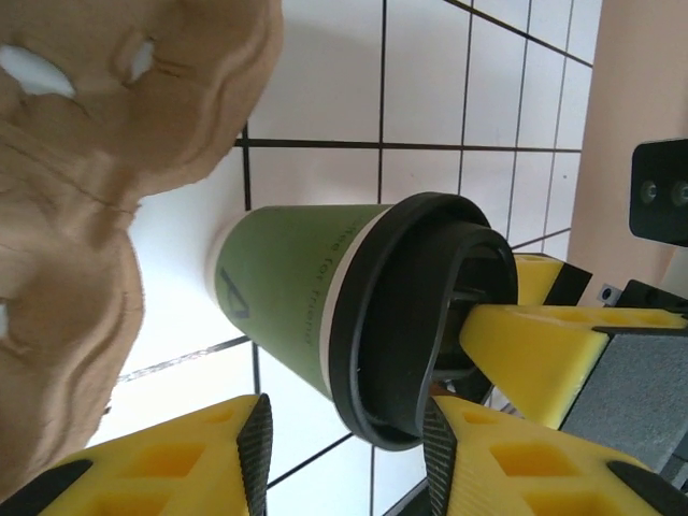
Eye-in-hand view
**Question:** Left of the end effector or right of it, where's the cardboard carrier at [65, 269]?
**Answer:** Confirmed: left.

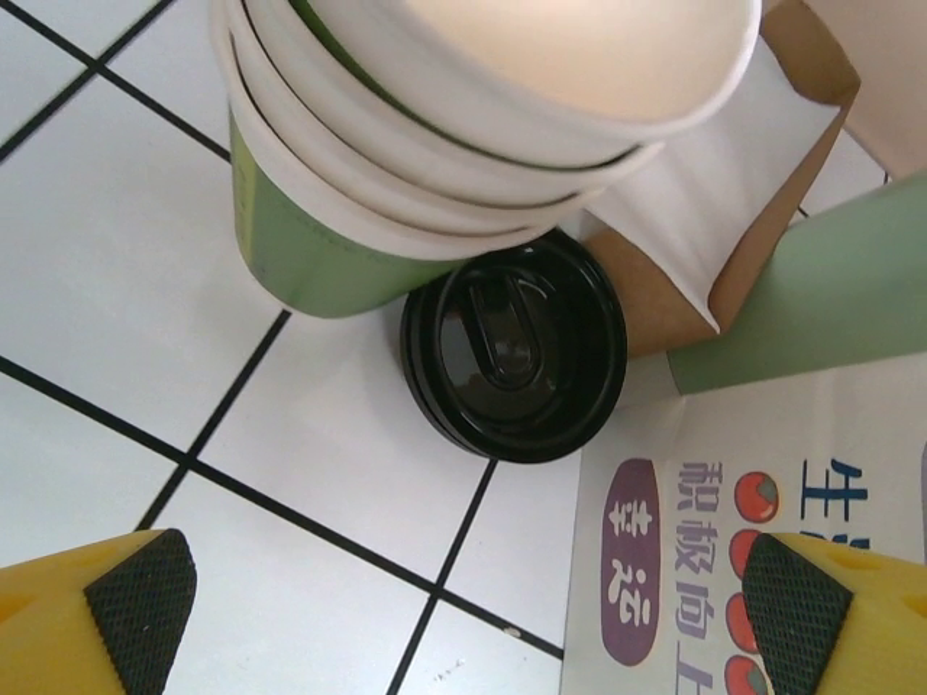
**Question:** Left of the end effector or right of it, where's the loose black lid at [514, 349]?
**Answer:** Confirmed: right.

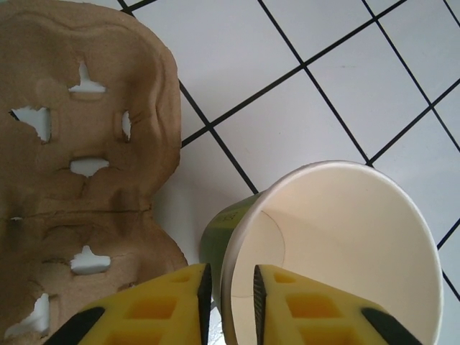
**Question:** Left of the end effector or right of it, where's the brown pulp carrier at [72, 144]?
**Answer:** Confirmed: left.

